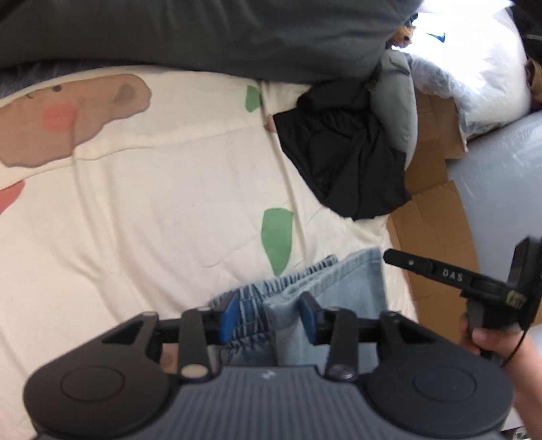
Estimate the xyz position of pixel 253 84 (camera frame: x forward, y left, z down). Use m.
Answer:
(0.339, 0.024, -0.238)

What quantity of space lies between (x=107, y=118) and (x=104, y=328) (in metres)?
0.19

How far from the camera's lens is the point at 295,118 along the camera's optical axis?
356 mm

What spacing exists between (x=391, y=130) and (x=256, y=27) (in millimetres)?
300

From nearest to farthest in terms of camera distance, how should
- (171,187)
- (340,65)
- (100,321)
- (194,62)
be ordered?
(100,321), (171,187), (194,62), (340,65)

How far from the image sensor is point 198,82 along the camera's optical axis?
27.3cm

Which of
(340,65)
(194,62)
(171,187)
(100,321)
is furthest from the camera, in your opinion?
(340,65)

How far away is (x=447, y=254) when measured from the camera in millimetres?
574

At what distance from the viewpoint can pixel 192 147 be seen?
242 millimetres

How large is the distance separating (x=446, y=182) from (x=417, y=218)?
0.447ft

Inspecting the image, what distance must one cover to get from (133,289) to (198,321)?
116 millimetres

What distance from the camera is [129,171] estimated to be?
0.630ft

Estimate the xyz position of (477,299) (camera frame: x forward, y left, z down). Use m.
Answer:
(0.178, -0.205, 0.062)

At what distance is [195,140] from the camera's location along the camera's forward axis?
247 mm

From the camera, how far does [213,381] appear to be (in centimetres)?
5.7

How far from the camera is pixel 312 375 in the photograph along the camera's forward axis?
5.9 centimetres

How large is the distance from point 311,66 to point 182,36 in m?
0.20

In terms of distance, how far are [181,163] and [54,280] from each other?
15.8 cm

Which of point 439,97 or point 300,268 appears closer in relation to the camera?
point 300,268

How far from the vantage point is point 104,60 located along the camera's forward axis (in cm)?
18.6

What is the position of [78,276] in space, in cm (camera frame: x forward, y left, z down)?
(14.4, 13.9, 2.9)

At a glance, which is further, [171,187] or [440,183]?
[440,183]

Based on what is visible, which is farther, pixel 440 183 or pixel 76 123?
pixel 440 183
